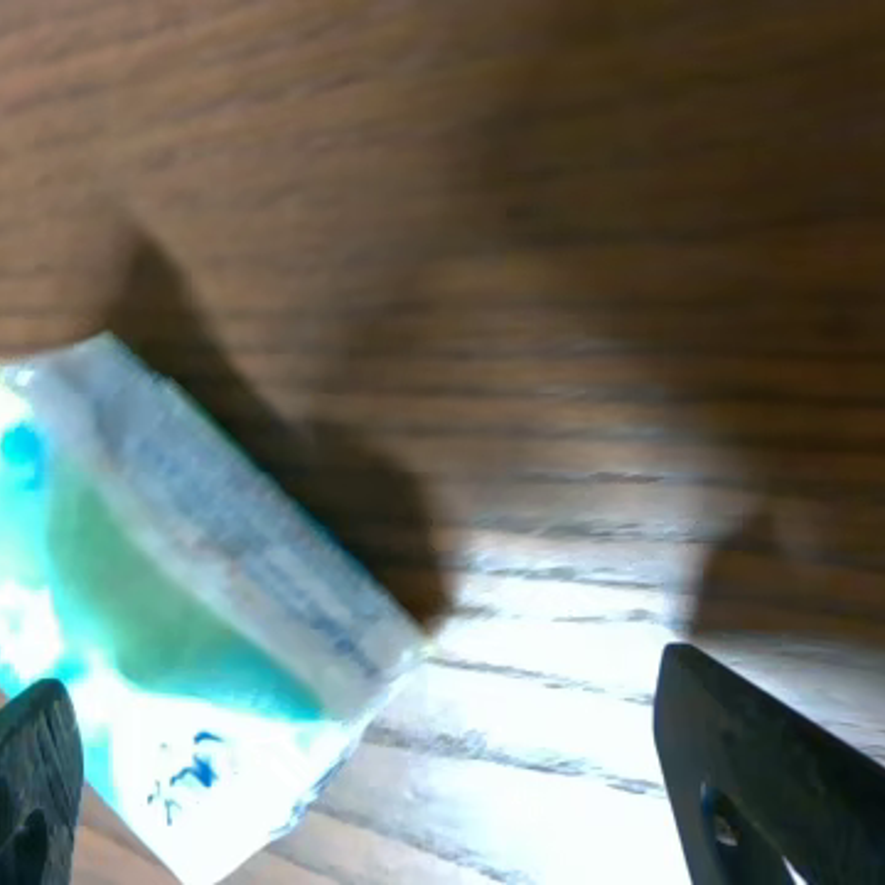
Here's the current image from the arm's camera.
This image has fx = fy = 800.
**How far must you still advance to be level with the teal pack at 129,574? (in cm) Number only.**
1.9

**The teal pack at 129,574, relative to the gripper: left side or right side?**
left

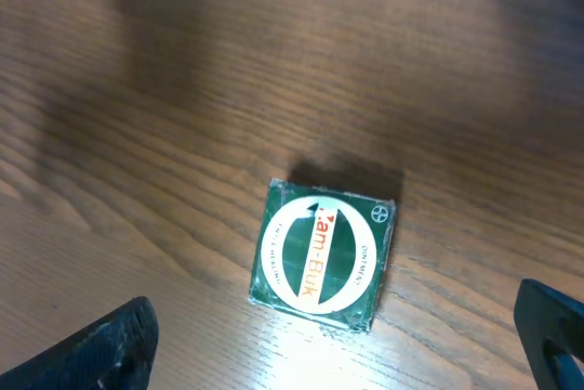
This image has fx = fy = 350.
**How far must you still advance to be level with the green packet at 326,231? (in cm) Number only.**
7.4

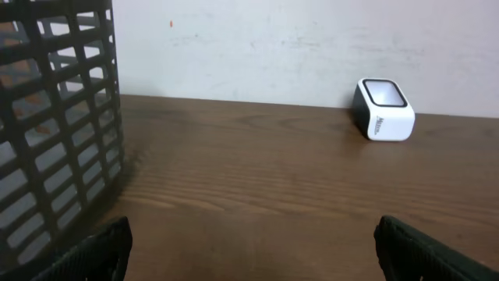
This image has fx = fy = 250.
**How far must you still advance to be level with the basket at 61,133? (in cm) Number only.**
11.4

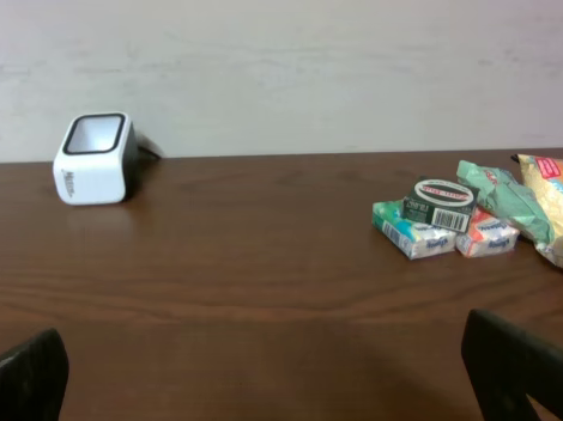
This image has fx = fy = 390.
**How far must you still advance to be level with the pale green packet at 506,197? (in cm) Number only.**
29.6

